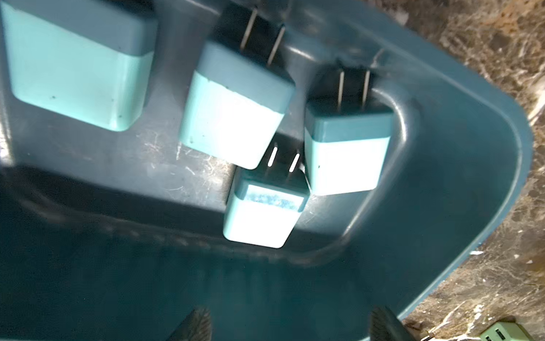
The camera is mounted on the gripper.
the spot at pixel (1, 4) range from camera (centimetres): 8.5
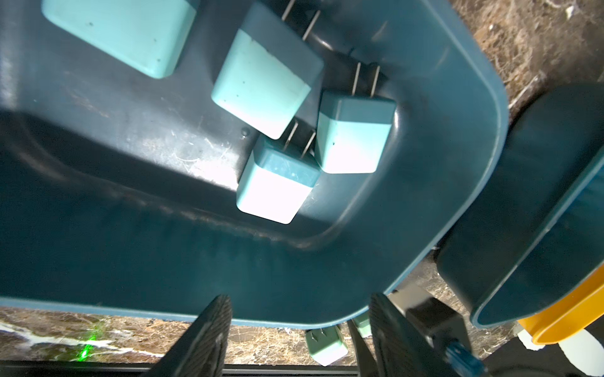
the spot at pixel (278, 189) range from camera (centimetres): 12.9
